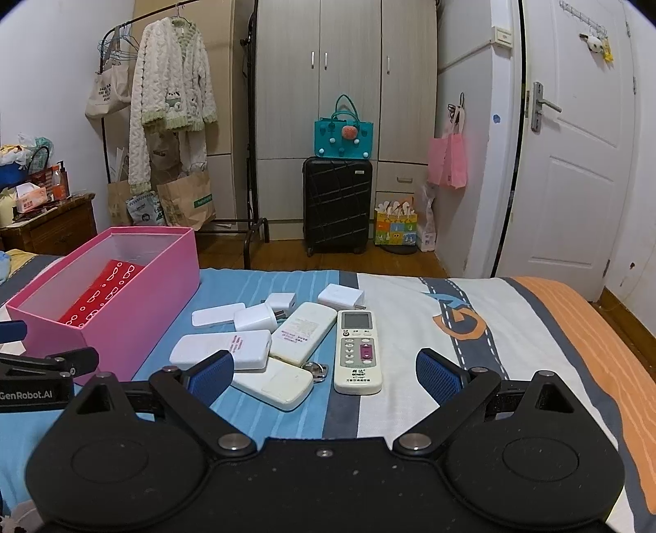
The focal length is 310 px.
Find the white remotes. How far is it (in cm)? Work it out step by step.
Pixel: (357, 353)
Endpoints: (336, 352), (376, 352)
Size in the image = 376 - 336 = 40 px
Actual size ≈ 4.6 cm
Depth = focal length · actual size / size in the image = 310 · 4.6 / 40 = 35.6 cm
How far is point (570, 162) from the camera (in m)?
0.947
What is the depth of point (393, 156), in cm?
166.1
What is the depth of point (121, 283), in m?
0.464
